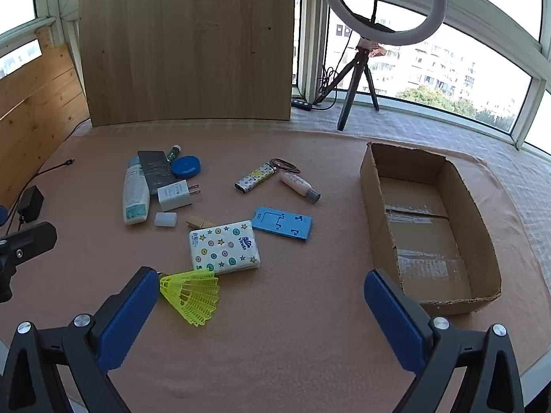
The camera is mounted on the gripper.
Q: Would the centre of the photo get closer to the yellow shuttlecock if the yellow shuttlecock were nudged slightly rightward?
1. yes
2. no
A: 1.
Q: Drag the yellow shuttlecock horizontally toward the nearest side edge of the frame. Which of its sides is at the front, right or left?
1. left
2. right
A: 1.
